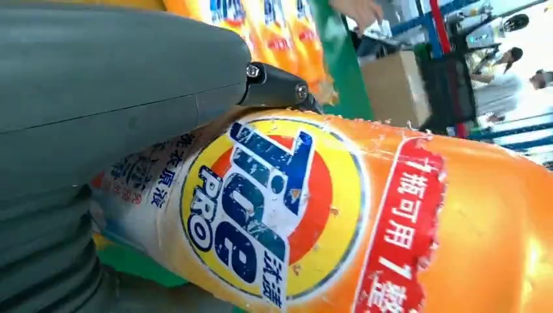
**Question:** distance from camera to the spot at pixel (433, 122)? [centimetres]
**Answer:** Around 219.0 centimetres.

